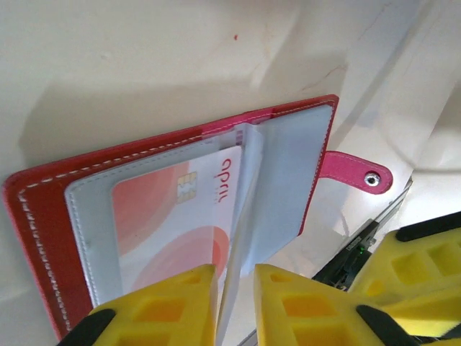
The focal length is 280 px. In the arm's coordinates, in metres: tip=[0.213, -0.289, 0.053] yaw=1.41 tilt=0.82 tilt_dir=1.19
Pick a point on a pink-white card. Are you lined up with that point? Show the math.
Pink-white card: at (173, 210)
Going straight down, the gripper lands at: (181, 233)
Offset right in the image ≈ -0.001 m
Offset up in the image ≈ 0.013 m
Image right, in the arm's axes = (cos(yaw), sin(yaw)) = (cos(1.41), sin(1.41)) = (0.160, 0.987)
Image up, in the arm's axes = (-sin(yaw), cos(yaw)) = (-0.987, 0.160)
Move = offset right × image right + offset up × image up = -0.001 × (0.160, 0.987) + 0.013 × (-0.987, 0.160) = (-0.013, 0.001) m
Target = tip + move = (0.213, -0.289) + (-0.013, 0.001) = (0.200, -0.288) m
Length of the move = √((-0.013)² + 0.001²) = 0.013 m
Lined up (within 0.02 m)? 0.013 < 0.02, so yes
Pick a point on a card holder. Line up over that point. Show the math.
Card holder: at (56, 201)
Going straight down, the gripper lands at: (181, 233)
Offset right in the image ≈ -0.033 m
Offset up in the image ≈ 0.036 m
Image right, in the arm's axes = (cos(yaw), sin(yaw)) = (cos(1.41), sin(1.41)) = (0.160, 0.987)
Image up, in the arm's axes = (-sin(yaw), cos(yaw)) = (-0.987, 0.160)
Move = offset right × image right + offset up × image up = -0.033 × (0.160, 0.987) + 0.036 × (-0.987, 0.160) = (-0.041, -0.027) m
Target = tip + move = (0.213, -0.289) + (-0.041, -0.027) = (0.172, -0.316) m
Length of the move = √((-0.041)² + (-0.027)²) = 0.049 m
Lined up before the move (within 0.02 m)? 0.049 ≥ 0.02, so no
